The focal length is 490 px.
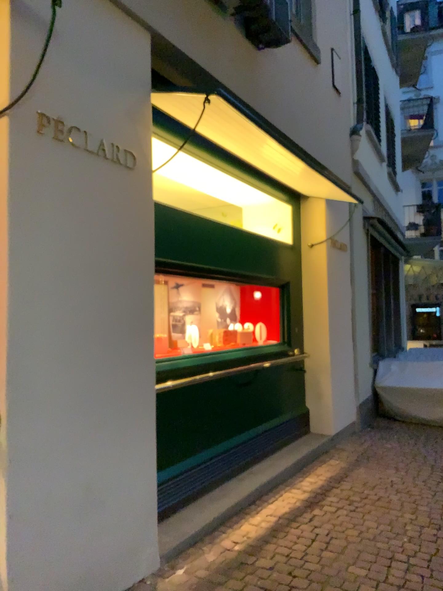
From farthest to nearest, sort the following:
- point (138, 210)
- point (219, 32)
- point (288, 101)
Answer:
point (288, 101) > point (219, 32) > point (138, 210)

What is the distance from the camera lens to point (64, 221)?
2.34m

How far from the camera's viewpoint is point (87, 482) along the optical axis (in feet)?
7.83

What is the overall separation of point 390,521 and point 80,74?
3.48 meters

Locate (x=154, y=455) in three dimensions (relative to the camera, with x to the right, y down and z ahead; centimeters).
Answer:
(-39, 98, 294)

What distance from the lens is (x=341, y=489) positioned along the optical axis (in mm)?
4078

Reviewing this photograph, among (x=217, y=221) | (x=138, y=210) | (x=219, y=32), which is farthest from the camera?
(x=217, y=221)

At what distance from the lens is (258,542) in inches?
123

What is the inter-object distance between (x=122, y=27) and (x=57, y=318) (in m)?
1.69

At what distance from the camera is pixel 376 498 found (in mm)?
3918

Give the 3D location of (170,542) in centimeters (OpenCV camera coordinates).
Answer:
(-30, 154, 301)

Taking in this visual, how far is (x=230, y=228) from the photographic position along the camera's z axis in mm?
4414

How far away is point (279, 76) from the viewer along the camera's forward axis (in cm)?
461

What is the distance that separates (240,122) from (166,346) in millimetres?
1820

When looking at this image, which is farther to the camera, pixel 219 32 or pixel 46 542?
pixel 219 32

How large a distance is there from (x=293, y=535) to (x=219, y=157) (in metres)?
2.96

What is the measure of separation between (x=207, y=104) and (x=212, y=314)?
2.25 m

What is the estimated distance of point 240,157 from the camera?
4.12 meters

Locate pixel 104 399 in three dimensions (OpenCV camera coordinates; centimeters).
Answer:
(-59, 56, 252)

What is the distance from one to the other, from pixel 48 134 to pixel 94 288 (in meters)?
0.76

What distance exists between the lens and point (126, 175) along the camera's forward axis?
275cm

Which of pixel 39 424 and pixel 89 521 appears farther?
pixel 89 521

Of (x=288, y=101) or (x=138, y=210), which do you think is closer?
(x=138, y=210)
